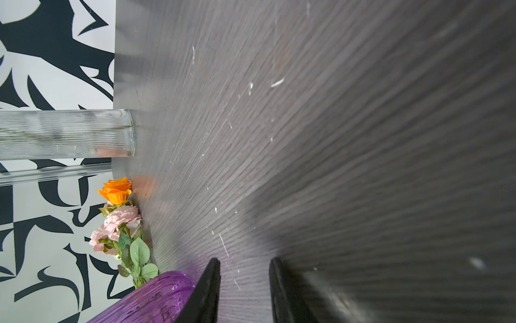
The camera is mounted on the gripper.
I need to center on the purple vase. Shift left or right?
Left, as far as I can tell.
Tell me how far into the scene the purple vase sits, measured from the camera. In cm, please.
Close to 16.2 cm.
Q: Based on the wrist camera image, which vertical direction must the end effector shift to point directly at the purple vase?
Shift down, then it points at the purple vase.
